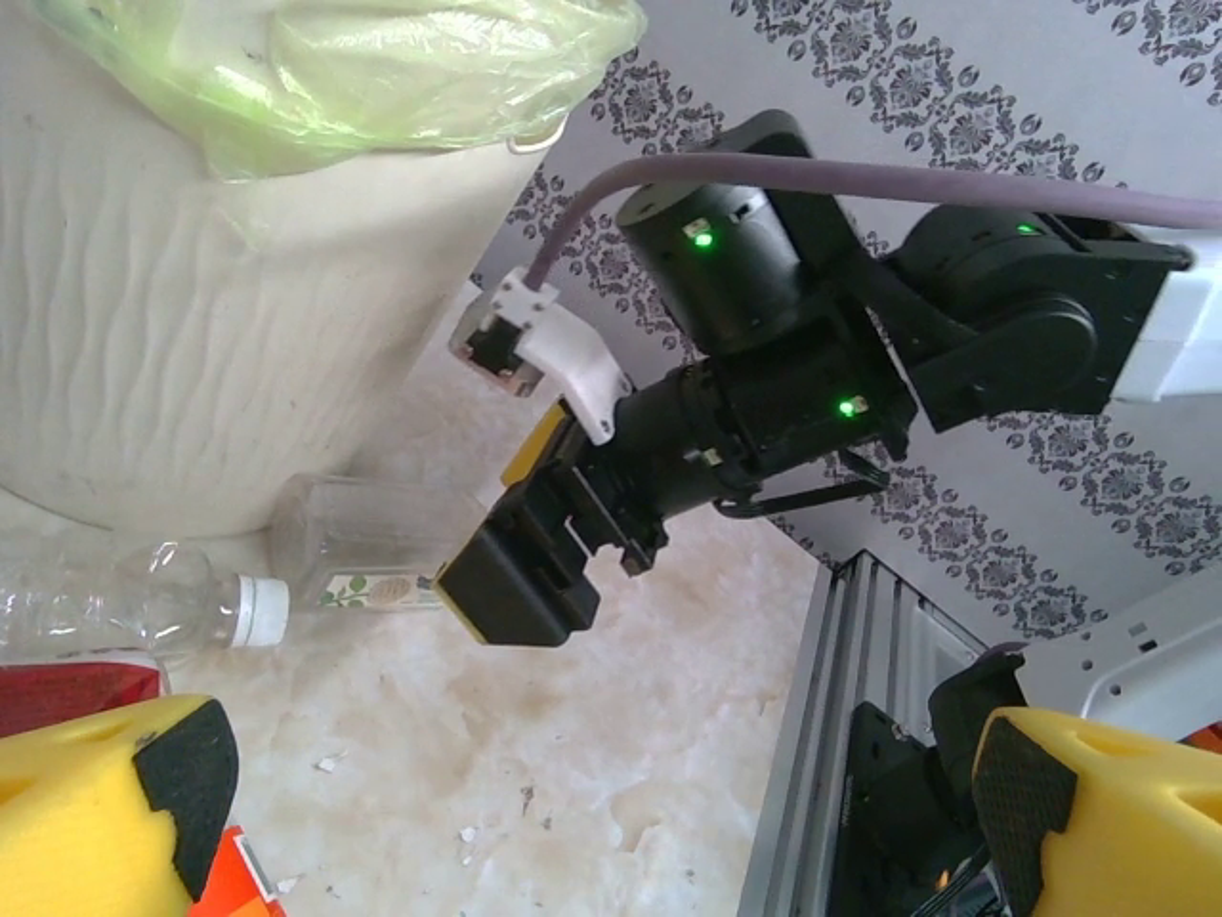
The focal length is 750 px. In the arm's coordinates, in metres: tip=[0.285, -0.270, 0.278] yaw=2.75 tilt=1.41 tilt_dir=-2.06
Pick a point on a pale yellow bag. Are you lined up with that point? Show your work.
Pale yellow bag: at (344, 77)
Going straight down, the gripper lands: below the picture
Error right in the picture ~ -0.090 m
Error up in the picture ~ 0.194 m
Picture right, in the arm's axes = (cos(yaw), sin(yaw)) = (cos(2.75), sin(2.75)) = (-0.924, 0.382)
Picture up, in the arm's axes = (-sin(yaw), cos(yaw)) = (-0.382, -0.924)
Move = error right * picture right + error up * picture up = -0.090 * (-0.924, 0.382) + 0.194 * (-0.382, -0.924) = (0.009, -0.214) m
New position = tip + move = (0.285, -0.270) + (0.009, -0.214) = (0.294, -0.484) m
Length of the move = sqrt(0.009**2 + (-0.214)**2) = 0.214 m
Lined up (within 0.02 m)? 0.214 >= 0.02, so no
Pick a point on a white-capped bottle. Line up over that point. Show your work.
White-capped bottle: at (134, 595)
Going straight down, the gripper lands: below the picture
Error right in the picture ~ -0.099 m
Error up in the picture ~ 0.179 m
Picture right, in the arm's axes = (cos(yaw), sin(yaw)) = (cos(2.75), sin(2.75)) = (-0.924, 0.382)
Picture up, in the arm's axes = (-sin(yaw), cos(yaw)) = (-0.382, -0.924)
Move = error right * picture right + error up * picture up = -0.099 * (-0.924, 0.382) + 0.179 * (-0.382, -0.924) = (0.023, -0.203) m
New position = tip + move = (0.285, -0.270) + (0.023, -0.203) = (0.308, -0.473) m
Length of the move = sqrt(0.023**2 + (-0.203)**2) = 0.204 m
Lined up already (within 0.02 m)? 0.204 >= 0.02, so no
